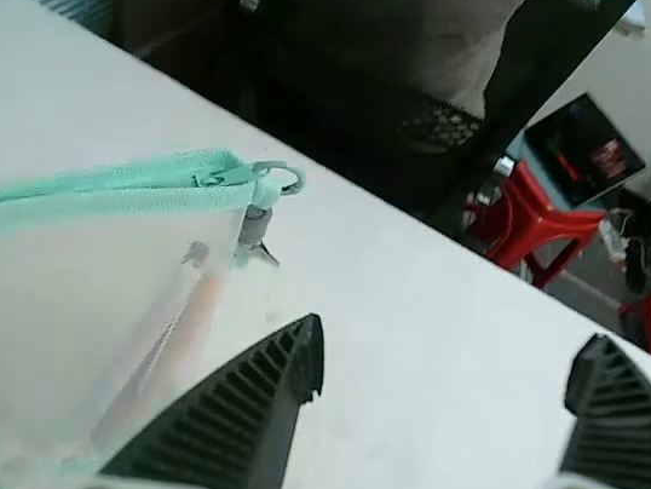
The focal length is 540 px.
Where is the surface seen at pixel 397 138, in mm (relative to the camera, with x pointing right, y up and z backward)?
(110, 163, -831)

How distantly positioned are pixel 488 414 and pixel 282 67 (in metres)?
0.562

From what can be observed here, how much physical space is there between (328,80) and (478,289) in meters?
0.402

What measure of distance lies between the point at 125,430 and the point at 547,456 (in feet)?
1.109

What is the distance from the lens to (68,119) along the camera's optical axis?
0.472 metres

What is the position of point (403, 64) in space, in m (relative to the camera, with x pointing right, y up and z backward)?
(0.107, 0.245, -0.741)

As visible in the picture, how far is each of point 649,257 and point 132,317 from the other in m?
2.111

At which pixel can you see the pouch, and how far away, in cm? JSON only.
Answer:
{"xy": [104, 318], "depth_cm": 38.5}

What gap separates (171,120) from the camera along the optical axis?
514mm

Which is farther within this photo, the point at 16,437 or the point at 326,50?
the point at 326,50

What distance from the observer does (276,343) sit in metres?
0.120

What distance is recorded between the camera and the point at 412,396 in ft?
1.443

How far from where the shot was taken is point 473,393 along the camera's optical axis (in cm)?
46.6

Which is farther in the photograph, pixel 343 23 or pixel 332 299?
pixel 343 23

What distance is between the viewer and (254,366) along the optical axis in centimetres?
11.0

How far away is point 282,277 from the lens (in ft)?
1.507

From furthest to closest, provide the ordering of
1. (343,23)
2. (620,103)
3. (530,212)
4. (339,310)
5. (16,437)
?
(620,103)
(530,212)
(343,23)
(339,310)
(16,437)

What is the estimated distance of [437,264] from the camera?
0.542 m
